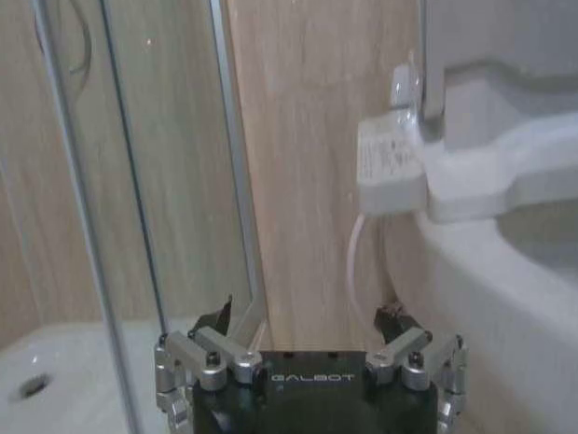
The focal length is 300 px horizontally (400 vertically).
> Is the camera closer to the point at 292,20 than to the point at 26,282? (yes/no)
yes
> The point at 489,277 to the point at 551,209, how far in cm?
17.6 centimetres
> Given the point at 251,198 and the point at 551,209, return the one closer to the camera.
the point at 551,209
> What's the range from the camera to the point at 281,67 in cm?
74.6 centimetres
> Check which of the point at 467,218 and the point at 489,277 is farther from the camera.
the point at 467,218
